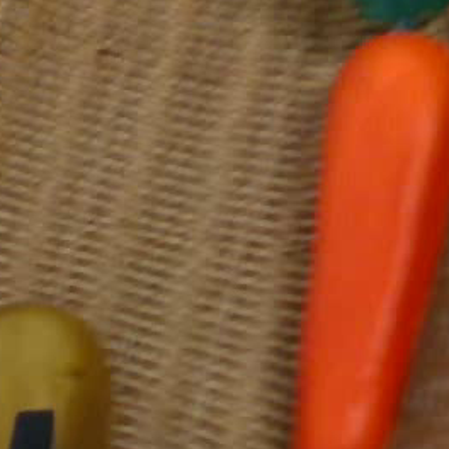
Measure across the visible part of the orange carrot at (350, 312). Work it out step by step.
Actual size ~ 3.5 cm
Edge pixels: (304, 306), (424, 323)
Size in pixels = sqrt((424 - 304)**2 + (323 - 306)**2) = 121 px
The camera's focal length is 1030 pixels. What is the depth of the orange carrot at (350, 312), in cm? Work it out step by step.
Distance = focal length * actual size / size in pixels = 1030 * 3.5 / 121 = 29.8 cm
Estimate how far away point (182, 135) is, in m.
0.360
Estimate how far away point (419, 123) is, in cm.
29.8
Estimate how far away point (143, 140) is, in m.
0.364
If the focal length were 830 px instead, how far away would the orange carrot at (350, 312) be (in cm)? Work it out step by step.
Distance = focal length * actual size / size in pixels = 830 * 3.5 / 121 = 24.0 cm
